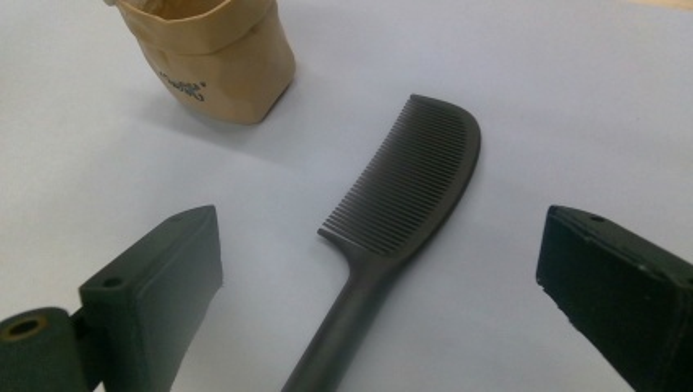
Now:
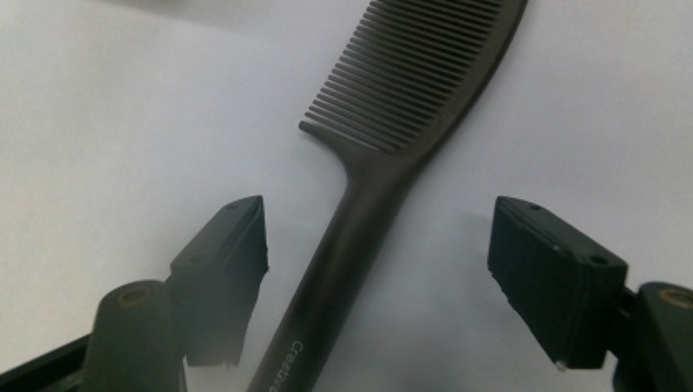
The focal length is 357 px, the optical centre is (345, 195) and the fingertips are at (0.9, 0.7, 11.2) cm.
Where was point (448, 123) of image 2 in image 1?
[425, 236]
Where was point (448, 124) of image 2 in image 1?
[425, 237]
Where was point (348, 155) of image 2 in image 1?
[352, 255]
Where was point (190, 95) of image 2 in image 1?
[237, 203]
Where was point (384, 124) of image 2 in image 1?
[378, 235]
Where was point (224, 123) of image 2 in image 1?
[260, 225]
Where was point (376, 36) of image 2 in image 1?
[381, 172]
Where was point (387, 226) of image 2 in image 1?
[377, 311]
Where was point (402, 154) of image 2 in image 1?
[391, 256]
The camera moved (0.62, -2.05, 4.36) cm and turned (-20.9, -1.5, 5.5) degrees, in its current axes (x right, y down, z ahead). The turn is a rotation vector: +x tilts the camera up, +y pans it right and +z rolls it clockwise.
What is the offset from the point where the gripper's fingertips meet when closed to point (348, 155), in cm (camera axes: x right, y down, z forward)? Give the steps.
In image 1: (352, 255)
Lens distortion: small
Corrected for the turn = (352, 255) rotated by (20.9, 1.5, -5.5) degrees = (361, 122)
Parallax in y = 122 - 155 = -33 px
Pixels from centre = 122 - 195 = -73 px
Depth = (focal length * move down - pixels from centre * move ahead) / parallax = (357 * (-2.05) - (-73) * 4.36) / (-33) = (-731.85 - (-318.28)) / (-33) = -413.57 / (-33) = 12.5 cm
Right of the camera = (x - centre x) * depth / focal length = (348 - 345) * 12.5 / 357 = 0.1 cm
Down from the camera = (y - centre y) * depth / focal length = (155 - 195) * 12.5 / 357 = -1.4 cm
Offset = (right, down, depth) - fingertips = (0.1, -1.4, 12.5) - (0.9, 0.7, 11.2) = (-0.8, -2.1, 1.3) cm
Between the fingers? no
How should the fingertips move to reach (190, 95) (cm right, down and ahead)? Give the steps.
In image 1: (237, 203)
Lens distortion: small
Corrected for the turn = (237, 203) rotated by (20.9, 1.5, -5.5) degrees = (236, 79)
Parallax in x = 236 - 190 = 46 px
Pixels from centre = 236 - 345 = -109 px
Depth = (focal length * move right - pixels from centre * move ahead) / parallax = (357 * 0.62 - (-109) * 4.36) / 46 = (221.34 - (-475.24)) / 46 = 696.58 / 46 = 15.1 cm
Right of the camera = (x - centre x) * depth / focal length = (190 - 345) * 15.1 / 357 = -6.6 cm
Down from the camera = (y - centre y) * depth / focal length = (95 - 195) * 15.1 / 357 = -4.2 cm
Offset = (right, down, depth) - fingertips = (-6.6, -4.2, 15.1) - (0.9, 0.7, 11.2) = (-7.5, -4.9, 3.9) cm
Between the fingers? no
